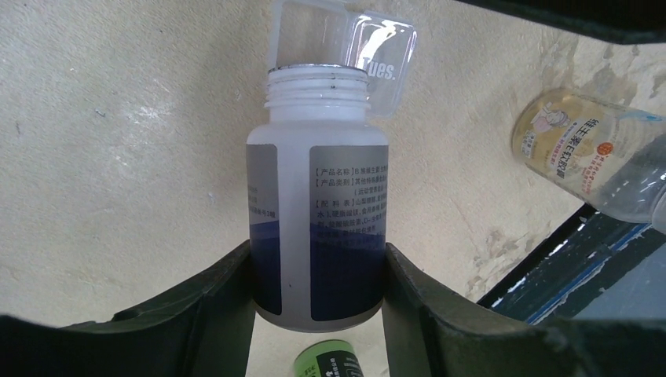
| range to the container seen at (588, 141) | 16.3 cm |
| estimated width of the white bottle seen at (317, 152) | 4.4 cm |
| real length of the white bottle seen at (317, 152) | 8.3 cm |
